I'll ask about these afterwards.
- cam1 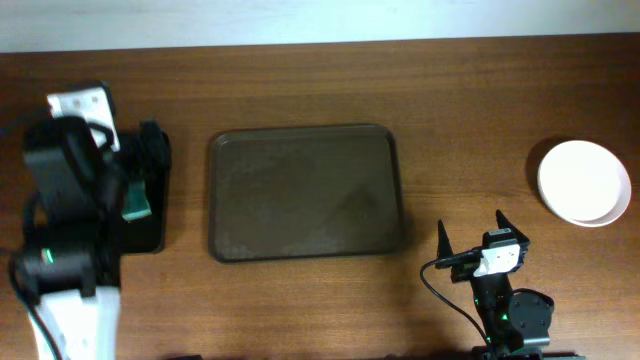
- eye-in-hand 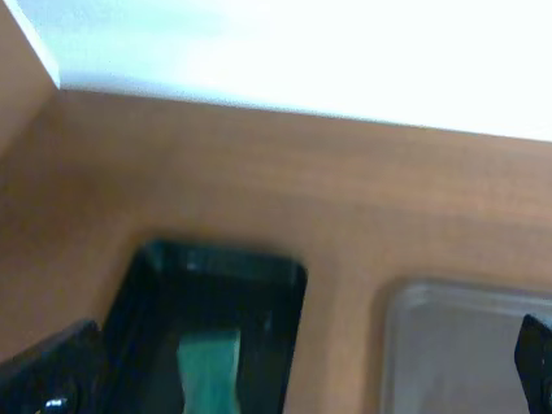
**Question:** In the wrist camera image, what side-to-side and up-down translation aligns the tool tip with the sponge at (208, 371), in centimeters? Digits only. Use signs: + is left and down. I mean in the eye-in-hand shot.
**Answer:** [+9.4, +24.1]

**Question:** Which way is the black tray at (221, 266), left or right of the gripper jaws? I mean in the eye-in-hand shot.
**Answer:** left

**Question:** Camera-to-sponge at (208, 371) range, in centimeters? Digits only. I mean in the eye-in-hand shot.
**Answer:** 37.9

